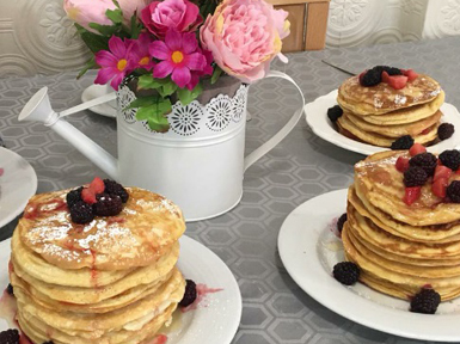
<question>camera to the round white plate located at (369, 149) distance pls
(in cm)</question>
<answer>124.2cm</answer>
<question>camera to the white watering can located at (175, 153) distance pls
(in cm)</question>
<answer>106.5cm</answer>
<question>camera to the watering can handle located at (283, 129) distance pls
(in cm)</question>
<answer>114.3cm</answer>
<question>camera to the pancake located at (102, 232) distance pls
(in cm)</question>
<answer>90.1cm</answer>
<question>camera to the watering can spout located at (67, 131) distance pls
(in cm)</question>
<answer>109.4cm</answer>
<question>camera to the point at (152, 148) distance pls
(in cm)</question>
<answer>106.5cm</answer>
